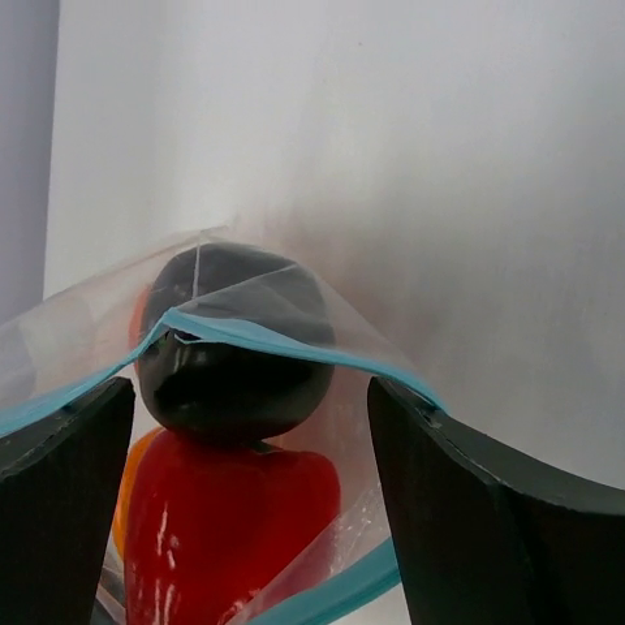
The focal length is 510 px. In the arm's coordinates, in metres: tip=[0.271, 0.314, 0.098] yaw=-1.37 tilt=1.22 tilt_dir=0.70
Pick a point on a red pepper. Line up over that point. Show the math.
Red pepper: pixel (220, 520)
Where the gripper would land: (251, 386)
Gap right in the image ≈ -0.010 m
Gap up in the image ≈ -0.040 m
Image right, in the arm's axes = (cos(yaw), sin(yaw)) = (cos(-1.37), sin(-1.37)) = (0.199, -0.980)
Image up, in the arm's axes = (-sin(yaw), cos(yaw)) = (0.980, 0.199)
Move = gap right × image right + gap up × image up = -0.010 × (0.199, -0.980) + (-0.040) × (0.980, 0.199) = (-0.041, 0.002) m
Goal = tip + move = (0.271, 0.314) + (-0.041, 0.002) = (0.230, 0.316) m
Distance to move = √((-0.041)² + 0.002²) = 0.041 m
Lined up to begin with (within 0.02 m)? 0.041 ≥ 0.02, so no
